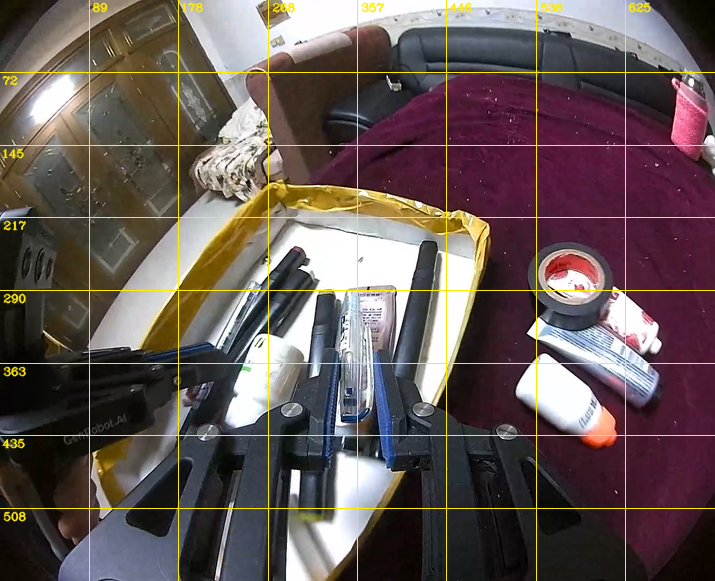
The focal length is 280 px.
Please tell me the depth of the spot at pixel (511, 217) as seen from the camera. roughly 7.7 inches
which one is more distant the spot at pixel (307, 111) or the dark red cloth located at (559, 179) the spot at pixel (307, 111)
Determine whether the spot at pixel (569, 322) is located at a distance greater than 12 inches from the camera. no
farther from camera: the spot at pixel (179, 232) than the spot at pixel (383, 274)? yes
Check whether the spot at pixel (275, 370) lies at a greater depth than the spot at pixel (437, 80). no
